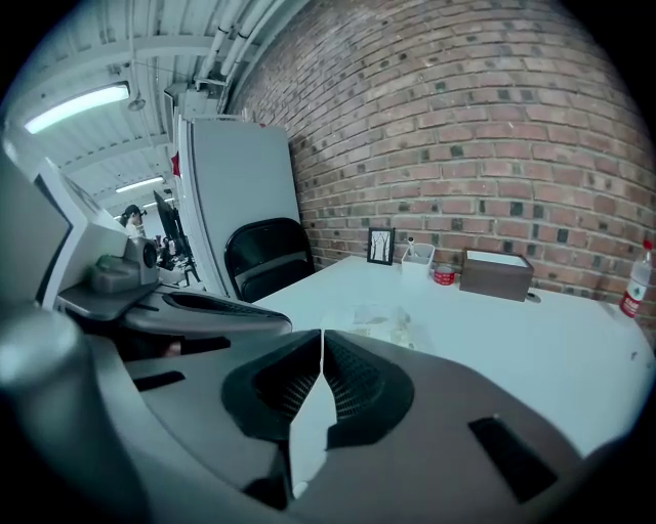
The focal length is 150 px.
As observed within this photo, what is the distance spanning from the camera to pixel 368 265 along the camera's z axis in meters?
0.63

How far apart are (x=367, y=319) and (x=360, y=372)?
191 millimetres

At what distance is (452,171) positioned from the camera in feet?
1.20

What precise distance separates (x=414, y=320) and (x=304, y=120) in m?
1.03

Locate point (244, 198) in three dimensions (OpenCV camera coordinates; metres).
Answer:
(-0.372, -0.272, 0.635)

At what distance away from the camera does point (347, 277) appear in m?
0.56

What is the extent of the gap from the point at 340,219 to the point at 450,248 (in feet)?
1.63

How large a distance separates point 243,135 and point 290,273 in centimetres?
73.1

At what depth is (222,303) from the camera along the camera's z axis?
0.10m

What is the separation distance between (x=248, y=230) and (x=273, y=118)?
909 mm

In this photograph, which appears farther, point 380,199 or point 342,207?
point 342,207

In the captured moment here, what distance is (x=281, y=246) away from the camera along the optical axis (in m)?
0.75

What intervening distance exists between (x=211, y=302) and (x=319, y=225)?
81.6 cm

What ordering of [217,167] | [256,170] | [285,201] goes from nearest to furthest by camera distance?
1. [217,167]
2. [256,170]
3. [285,201]

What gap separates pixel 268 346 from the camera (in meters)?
0.07

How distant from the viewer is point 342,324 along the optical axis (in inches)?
9.64

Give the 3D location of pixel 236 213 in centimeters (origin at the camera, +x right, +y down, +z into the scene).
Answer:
(-39.9, -19.7, 62.1)

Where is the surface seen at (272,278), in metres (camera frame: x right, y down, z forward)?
(-0.265, 0.106, 0.737)

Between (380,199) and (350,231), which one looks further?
(350,231)

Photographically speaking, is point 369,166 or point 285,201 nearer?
point 369,166

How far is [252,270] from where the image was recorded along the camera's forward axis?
0.69 m

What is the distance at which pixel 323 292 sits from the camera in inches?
19.36

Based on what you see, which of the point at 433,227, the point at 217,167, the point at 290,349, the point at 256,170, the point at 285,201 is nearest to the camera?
the point at 290,349
